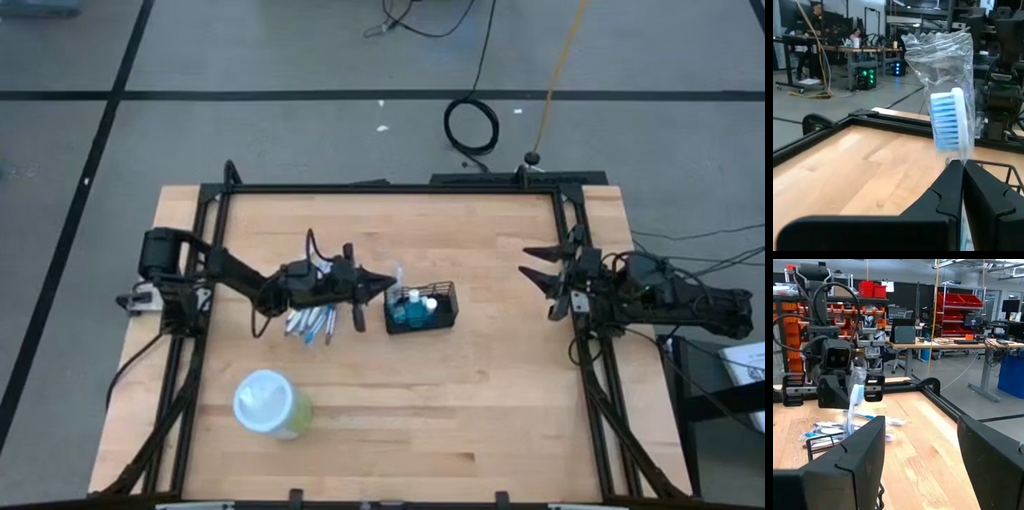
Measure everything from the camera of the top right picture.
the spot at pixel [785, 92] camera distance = 4.10 meters
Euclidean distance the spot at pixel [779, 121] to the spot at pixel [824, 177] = 2.83 meters
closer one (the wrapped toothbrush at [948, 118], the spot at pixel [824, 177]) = The wrapped toothbrush at [948, 118]
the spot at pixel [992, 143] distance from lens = 0.48 meters
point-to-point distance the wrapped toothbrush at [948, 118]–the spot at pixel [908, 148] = 0.38 meters
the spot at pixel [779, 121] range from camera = 2.91 meters
